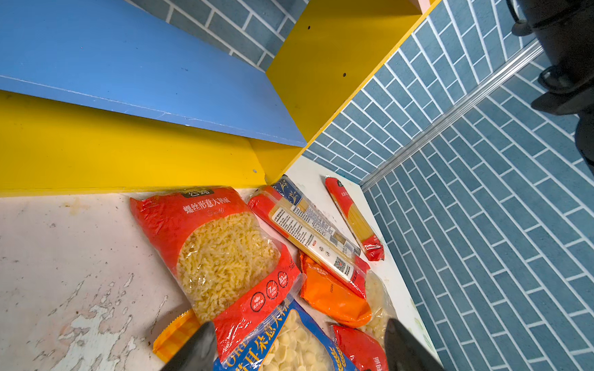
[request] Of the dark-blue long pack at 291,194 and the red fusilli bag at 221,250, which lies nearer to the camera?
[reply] Looks like the red fusilli bag.
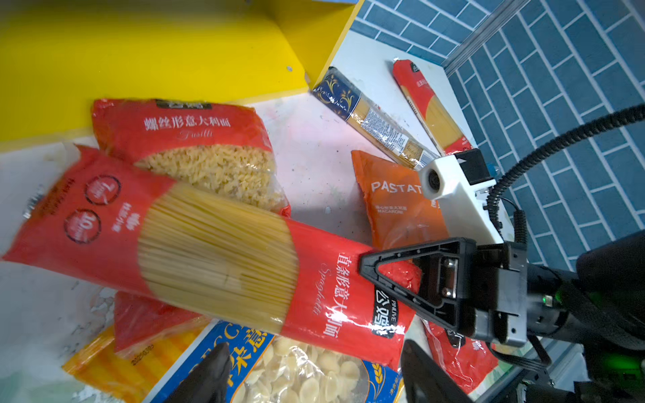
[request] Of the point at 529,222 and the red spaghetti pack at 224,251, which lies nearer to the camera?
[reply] Looks like the red spaghetti pack at 224,251.
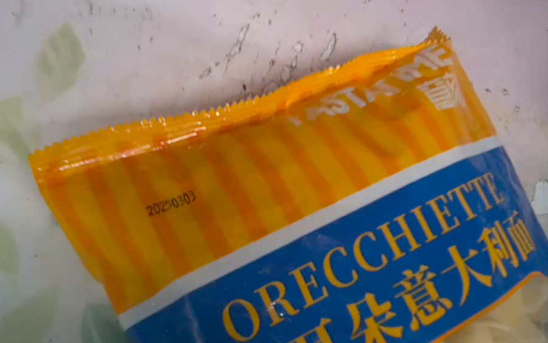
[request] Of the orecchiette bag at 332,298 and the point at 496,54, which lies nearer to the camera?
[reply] Looks like the orecchiette bag at 332,298.
